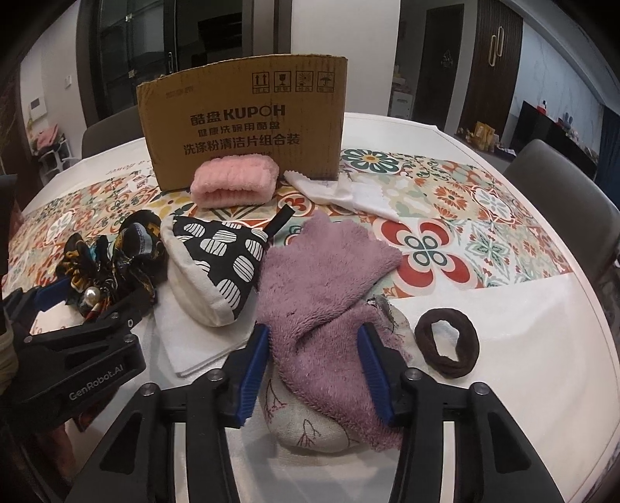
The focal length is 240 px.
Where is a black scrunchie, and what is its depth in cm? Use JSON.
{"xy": [468, 344], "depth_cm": 12.7}
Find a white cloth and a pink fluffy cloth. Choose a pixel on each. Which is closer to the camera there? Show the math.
White cloth: pixel (362, 194), depth ≈ 25.2 cm
Pink fluffy cloth: pixel (231, 180), depth ≈ 21.4 cm
Comparison: 21.4 < 25.2
Closer to the camera: pink fluffy cloth
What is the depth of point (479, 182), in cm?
33.1
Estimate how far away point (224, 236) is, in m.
0.16
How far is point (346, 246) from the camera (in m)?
0.18
